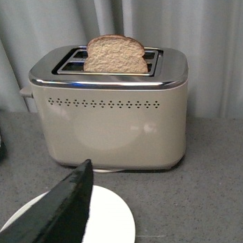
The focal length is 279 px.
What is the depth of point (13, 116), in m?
0.654
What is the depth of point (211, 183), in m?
0.468
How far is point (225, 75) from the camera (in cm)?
63.1
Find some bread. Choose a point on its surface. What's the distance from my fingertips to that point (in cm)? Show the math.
Where the fingertips would meet: pixel (182, 167), depth ≈ 10.0 cm
Bread: pixel (116, 54), depth ≈ 43.7 cm
Forward = object depth − fingertip depth = 43.7 − 10.0 = 33.7 cm
Right of the fingertips ≈ -7.8 cm
Down from the fingertips ≈ -10.1 cm
Total distance = √(forward² + right² + down²) = √(33.7² + (-7.8)² + (-10.1)²) = 36.0 cm
